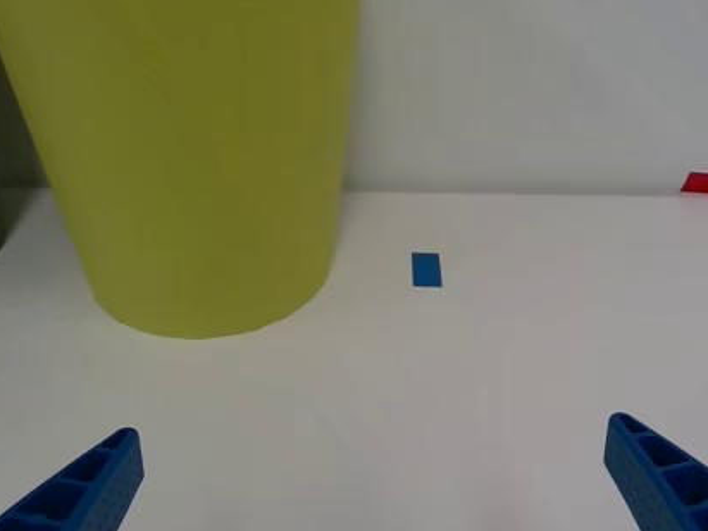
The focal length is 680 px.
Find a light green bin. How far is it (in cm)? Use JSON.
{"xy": [186, 76], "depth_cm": 28.7}
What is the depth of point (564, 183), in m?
0.545
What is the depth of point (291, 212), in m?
0.364
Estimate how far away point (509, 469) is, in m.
0.320
